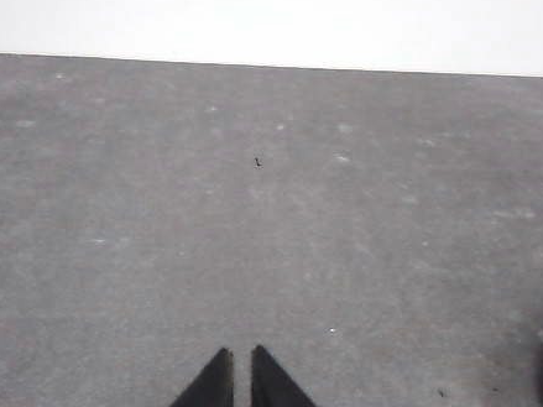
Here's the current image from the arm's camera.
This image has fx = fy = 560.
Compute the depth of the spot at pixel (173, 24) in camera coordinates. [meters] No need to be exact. about 0.69 m
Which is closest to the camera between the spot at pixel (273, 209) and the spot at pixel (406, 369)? the spot at pixel (406, 369)
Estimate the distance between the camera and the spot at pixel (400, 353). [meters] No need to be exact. about 0.30 m
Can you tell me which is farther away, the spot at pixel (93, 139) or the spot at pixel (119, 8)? the spot at pixel (119, 8)
